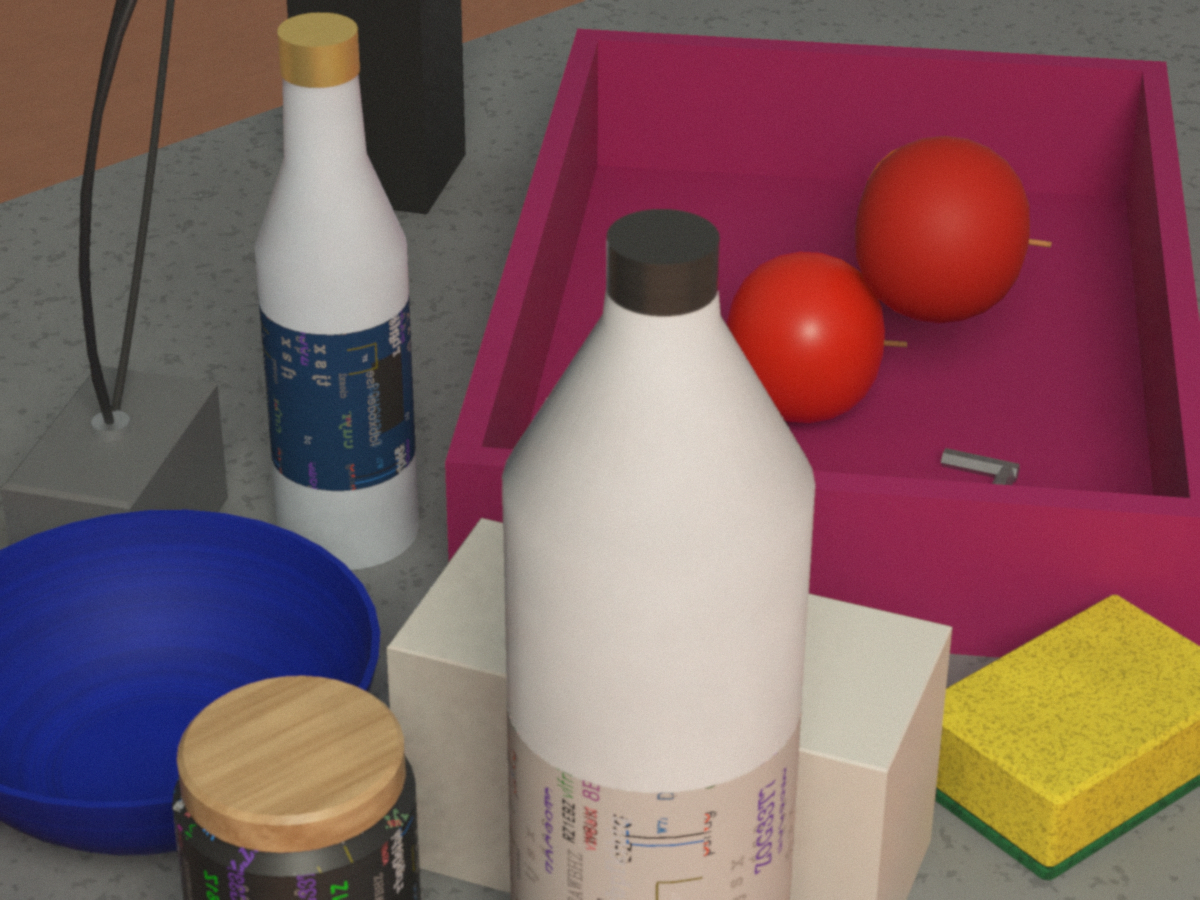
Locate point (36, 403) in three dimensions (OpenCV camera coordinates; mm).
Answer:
(-257, -21, 1191)

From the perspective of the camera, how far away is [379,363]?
103.8cm

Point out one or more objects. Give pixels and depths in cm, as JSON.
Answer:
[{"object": "bowl", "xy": [151, 658], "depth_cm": 101.9}, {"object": "bottle", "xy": [655, 599], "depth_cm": 70.3}]

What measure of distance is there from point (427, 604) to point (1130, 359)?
451 millimetres

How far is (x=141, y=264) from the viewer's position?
1100 mm

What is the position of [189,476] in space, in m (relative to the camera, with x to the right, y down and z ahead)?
(-0.169, 0.011, 1.077)

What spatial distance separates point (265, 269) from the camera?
40.17 inches

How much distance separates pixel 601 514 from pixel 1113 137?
2.321ft

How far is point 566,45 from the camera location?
150.6cm

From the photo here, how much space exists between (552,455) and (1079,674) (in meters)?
0.332

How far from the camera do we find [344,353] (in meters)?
1.028

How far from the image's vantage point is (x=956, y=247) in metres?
1.101

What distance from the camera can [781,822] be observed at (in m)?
0.777

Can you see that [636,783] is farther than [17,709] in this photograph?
No

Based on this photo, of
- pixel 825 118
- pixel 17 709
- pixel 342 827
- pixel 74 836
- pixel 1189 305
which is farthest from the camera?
pixel 825 118

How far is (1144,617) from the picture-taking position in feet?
3.276

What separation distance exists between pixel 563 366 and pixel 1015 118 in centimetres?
29.0

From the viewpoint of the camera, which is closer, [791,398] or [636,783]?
[636,783]
